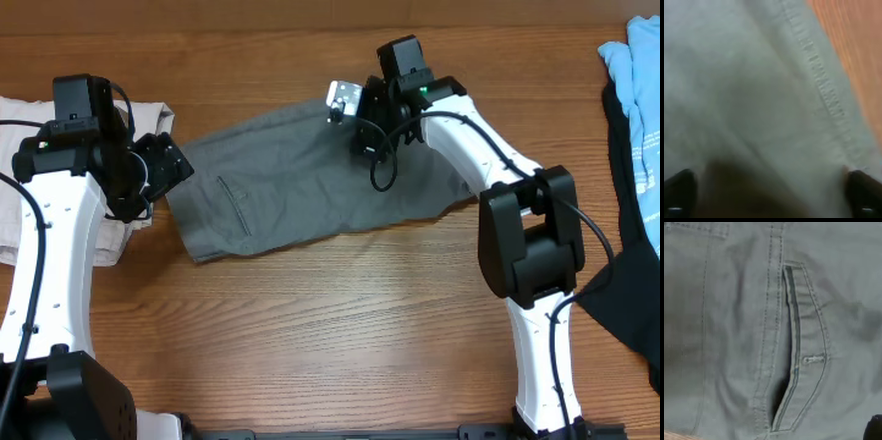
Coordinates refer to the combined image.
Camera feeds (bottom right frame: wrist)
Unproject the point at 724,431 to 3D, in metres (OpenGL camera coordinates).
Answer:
(-0.034, -0.068, -0.223)

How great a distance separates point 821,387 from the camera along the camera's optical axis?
0.794 ft

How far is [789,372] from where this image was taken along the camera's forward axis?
23.3 cm

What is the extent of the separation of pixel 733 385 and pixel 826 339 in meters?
0.074

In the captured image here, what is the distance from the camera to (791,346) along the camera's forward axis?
22.7 centimetres

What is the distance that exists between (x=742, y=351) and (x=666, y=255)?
0.261ft

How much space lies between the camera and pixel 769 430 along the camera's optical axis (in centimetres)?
24.5

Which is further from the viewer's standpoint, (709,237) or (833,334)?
(833,334)

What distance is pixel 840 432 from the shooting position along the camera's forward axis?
285mm

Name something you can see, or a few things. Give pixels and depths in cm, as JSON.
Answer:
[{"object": "slit pocket", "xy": [796, 346], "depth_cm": 22.3}]

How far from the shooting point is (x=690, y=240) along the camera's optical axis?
0.629 feet

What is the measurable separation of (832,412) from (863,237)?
13.6 cm

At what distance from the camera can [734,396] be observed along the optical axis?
0.222m

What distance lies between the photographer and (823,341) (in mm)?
235

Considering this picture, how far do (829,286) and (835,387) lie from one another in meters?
0.077

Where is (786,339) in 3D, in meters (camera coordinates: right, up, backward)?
(0.009, -0.006, -0.225)

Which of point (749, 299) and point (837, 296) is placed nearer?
point (749, 299)
